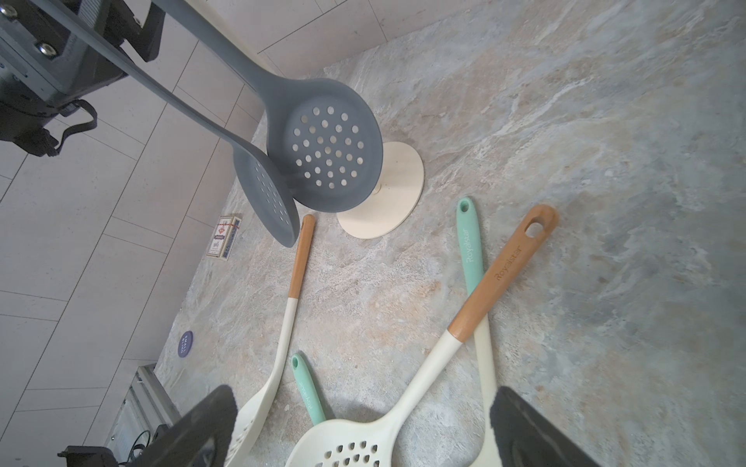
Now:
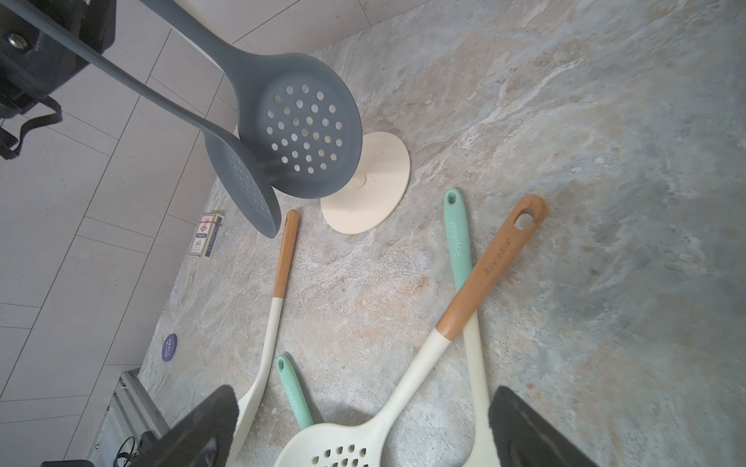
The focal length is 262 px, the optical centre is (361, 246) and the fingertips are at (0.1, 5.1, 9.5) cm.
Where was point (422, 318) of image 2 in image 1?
[434, 320]
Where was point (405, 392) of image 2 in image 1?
[416, 392]
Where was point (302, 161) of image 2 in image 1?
[323, 176]
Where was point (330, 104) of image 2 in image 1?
[353, 124]
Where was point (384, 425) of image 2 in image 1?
[395, 423]
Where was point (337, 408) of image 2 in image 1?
[349, 406]
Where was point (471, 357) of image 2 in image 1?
[482, 360]
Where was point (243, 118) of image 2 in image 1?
[271, 136]
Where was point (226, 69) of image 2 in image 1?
[260, 91]
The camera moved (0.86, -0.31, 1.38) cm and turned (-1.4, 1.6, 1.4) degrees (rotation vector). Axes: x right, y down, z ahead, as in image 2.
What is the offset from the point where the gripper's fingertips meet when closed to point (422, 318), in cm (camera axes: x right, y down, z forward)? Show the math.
Same point in image 1: (434, 320)
Lens distortion: small
Without the rotation = (434, 320) rotated by (1.4, -1.6, -1.4) degrees = (427, 311)
Shift in y = 311 - 318 = -7 px, too small to triangulate
Depth by eye ≈ 26.7 cm
Right of the camera ≈ 6.2 cm
Down from the camera ≈ 6.8 cm
From the fingertips = (right, down, depth) - fingertips = (6.2, 6.8, 26.7) - (0.1, 5.1, 9.5) = (6.1, 1.7, 17.2) cm
Would closing now pinch that exact spot? no
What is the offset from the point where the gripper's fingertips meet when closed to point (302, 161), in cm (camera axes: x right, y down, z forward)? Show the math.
Same point in image 1: (323, 176)
Lens distortion: small, but non-square pixels can throw off triangulation
Depth by eye ≈ 24.4 cm
Right of the camera ≈ -5.5 cm
Down from the camera ≈ -7.4 cm
From the fingertips = (right, down, depth) - fingertips = (-5.5, -7.4, 24.4) - (0.1, 5.1, 9.5) = (-5.6, -12.5, 14.9) cm
Would closing now pinch that exact spot? no
